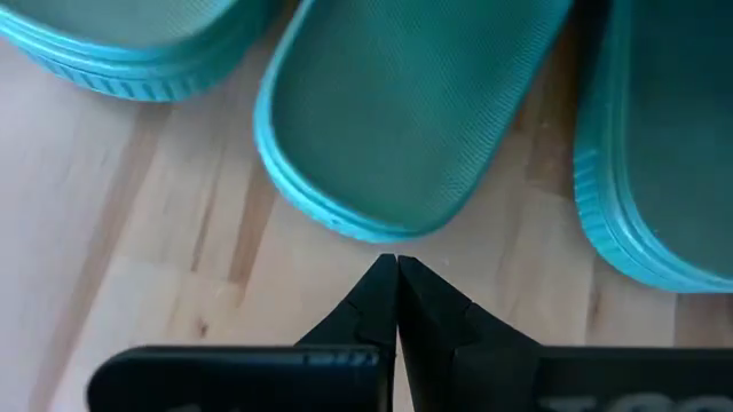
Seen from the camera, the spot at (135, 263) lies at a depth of 118mm.
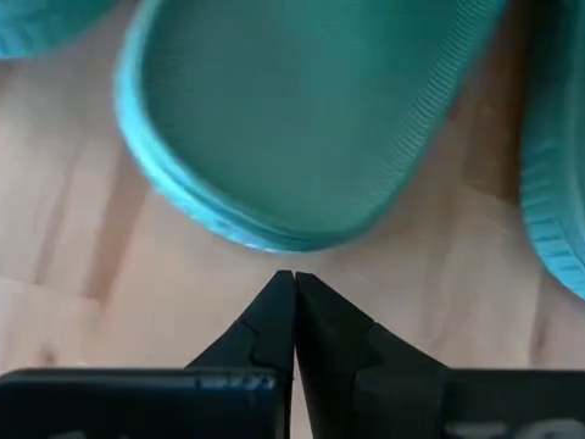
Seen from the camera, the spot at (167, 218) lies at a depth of 107mm.
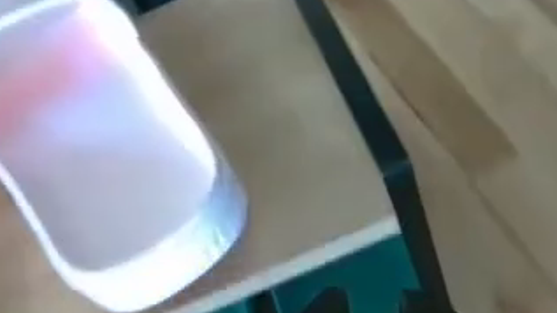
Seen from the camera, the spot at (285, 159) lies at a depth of 242mm.
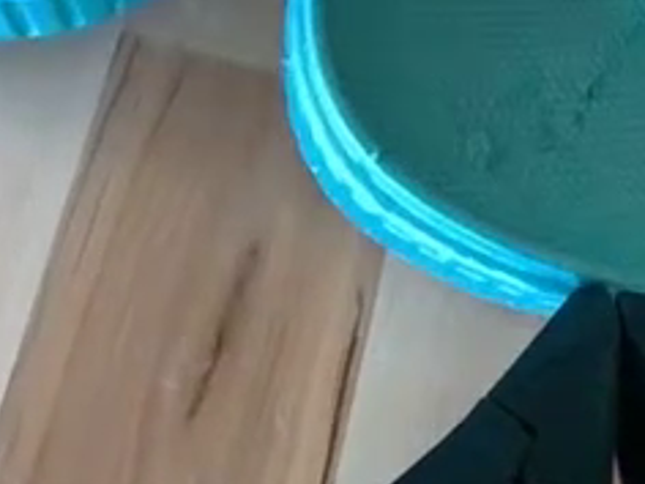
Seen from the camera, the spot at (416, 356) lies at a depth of 131mm.
